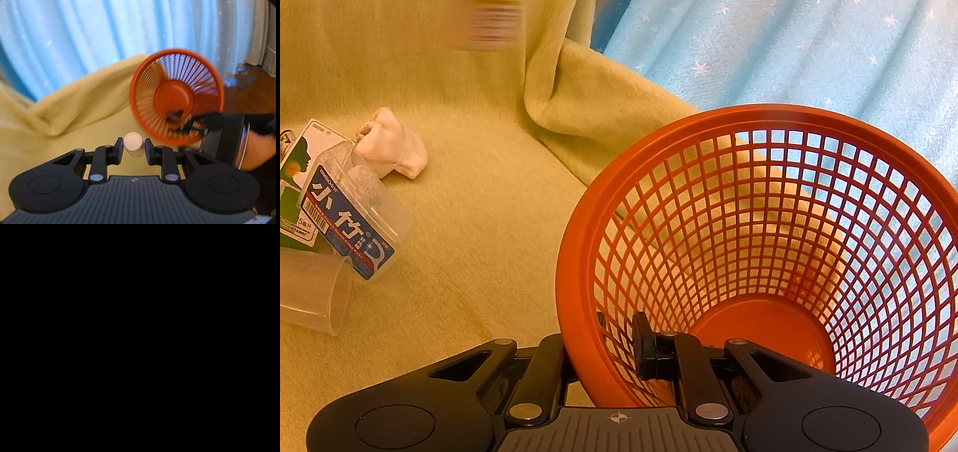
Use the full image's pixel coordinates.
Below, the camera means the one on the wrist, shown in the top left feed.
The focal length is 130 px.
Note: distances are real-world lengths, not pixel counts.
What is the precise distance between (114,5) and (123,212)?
60.3 centimetres

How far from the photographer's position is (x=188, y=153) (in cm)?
9.0

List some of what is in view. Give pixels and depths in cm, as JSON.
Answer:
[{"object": "yellow blanket", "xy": [77, 103], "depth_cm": 42.1}, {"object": "orange basket", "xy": [178, 96], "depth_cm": 39.4}, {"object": "small white bottle", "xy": [133, 144], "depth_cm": 13.4}]

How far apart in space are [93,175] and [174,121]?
0.350 m

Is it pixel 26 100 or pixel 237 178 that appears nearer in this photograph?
pixel 237 178

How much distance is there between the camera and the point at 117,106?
49.1cm

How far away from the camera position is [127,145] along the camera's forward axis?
133 mm

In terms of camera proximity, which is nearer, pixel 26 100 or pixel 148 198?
pixel 148 198

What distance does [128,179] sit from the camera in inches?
2.39

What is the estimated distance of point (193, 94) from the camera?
0.375 metres

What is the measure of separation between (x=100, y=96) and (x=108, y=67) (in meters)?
0.105

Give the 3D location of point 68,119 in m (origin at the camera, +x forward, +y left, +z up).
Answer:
(0.445, 0.254, -0.015)

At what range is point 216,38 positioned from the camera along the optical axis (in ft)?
2.132

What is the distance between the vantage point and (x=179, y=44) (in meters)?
0.573

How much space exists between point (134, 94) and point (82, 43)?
0.368 m

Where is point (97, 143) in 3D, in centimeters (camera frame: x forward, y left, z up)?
(42.6, 13.1, -9.6)

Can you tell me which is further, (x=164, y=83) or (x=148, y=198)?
(x=164, y=83)

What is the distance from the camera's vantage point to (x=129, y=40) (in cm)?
52.6
